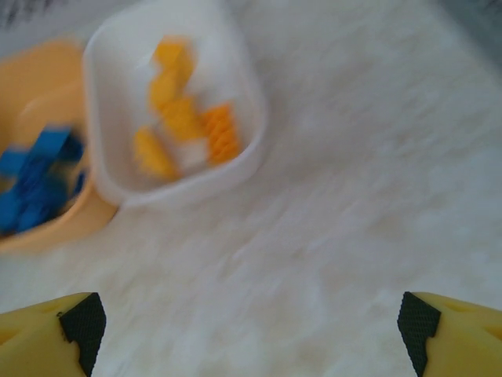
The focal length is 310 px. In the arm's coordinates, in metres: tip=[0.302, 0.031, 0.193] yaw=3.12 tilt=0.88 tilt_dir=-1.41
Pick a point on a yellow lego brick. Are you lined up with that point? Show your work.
Yellow lego brick: pixel (158, 164)
Going straight down, the gripper lands at: (301, 319)
Error right in the picture: about -0.130 m
Error up in the picture: about 0.145 m
Picture right, in the arm's axes = (cos(yaw), sin(yaw)) = (cos(3.12), sin(3.12)) = (-1.000, 0.022)
Picture up, in the arm's axes = (-sin(yaw), cos(yaw)) = (-0.022, -1.000)
Move = error right * picture right + error up * picture up = -0.130 * (-1.000, 0.022) + 0.145 * (-0.022, -1.000) = (0.127, -0.148) m
New position = tip + move = (0.302, 0.031) + (0.127, -0.148) = (0.429, -0.117) m
Distance to move = sqrt(0.127^2 + (-0.148)^2) = 0.195 m
Lined up (within 0.02 m)? 0.195 >= 0.02, so no
